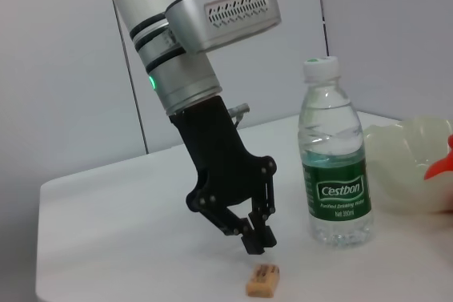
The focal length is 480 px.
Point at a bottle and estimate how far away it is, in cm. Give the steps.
Pixel: (330, 138)
Opposite edges: (320, 58), (344, 247)
Apparent size = √((344 − 320)² + (247 − 58)²) = 191 px
Actual size ≈ 18.0 cm
Depth = focal length × actual size / apparent size = 480 × 18.0 / 191 = 45.2 cm
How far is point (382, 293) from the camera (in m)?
0.388
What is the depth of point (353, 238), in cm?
46.0
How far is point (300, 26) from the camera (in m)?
0.963
